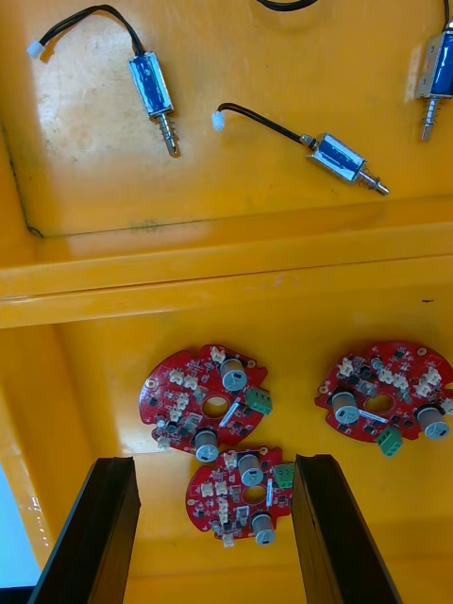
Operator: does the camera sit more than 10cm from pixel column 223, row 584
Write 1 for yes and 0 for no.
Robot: 1
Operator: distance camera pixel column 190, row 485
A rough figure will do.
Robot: Pixel column 190, row 485 sits about 28cm away.
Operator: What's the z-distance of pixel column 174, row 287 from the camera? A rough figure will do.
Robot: Approximately 18cm.
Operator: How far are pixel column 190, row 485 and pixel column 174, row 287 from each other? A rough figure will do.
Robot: Around 18cm.
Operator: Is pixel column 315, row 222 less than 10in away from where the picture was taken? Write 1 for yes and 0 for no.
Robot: 1
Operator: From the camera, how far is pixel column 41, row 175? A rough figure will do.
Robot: Estimated at 23cm.
